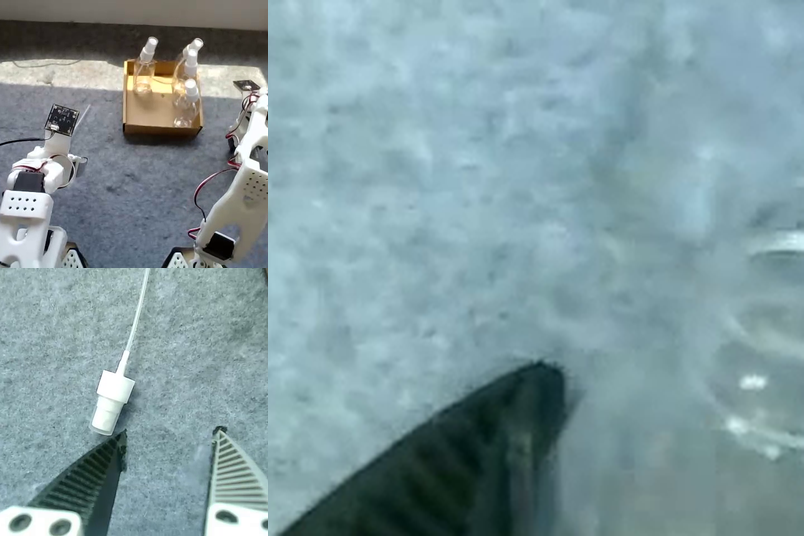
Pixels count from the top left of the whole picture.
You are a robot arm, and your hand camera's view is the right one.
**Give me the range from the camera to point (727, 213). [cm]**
approximately 10.4 cm

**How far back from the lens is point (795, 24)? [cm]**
approximately 9.3 cm

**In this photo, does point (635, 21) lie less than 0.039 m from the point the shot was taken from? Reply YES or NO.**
NO

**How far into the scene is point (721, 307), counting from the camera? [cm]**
approximately 10.7 cm

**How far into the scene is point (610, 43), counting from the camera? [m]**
approximately 0.097 m

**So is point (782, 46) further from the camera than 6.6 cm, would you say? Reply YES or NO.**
YES

